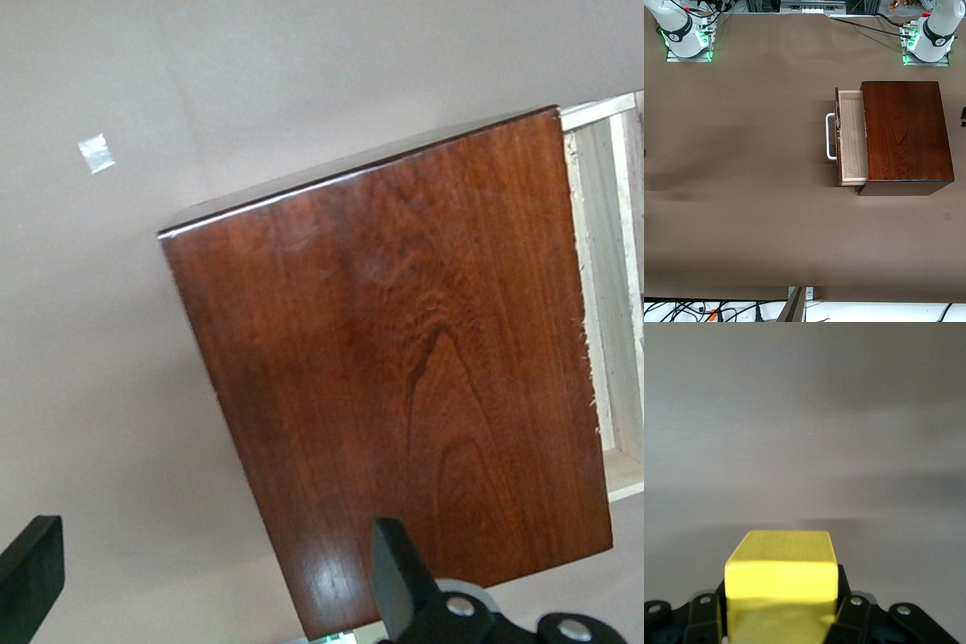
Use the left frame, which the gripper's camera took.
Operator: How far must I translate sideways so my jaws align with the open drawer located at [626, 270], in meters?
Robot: right 0.296
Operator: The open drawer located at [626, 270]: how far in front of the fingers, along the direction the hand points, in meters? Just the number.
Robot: 0.243
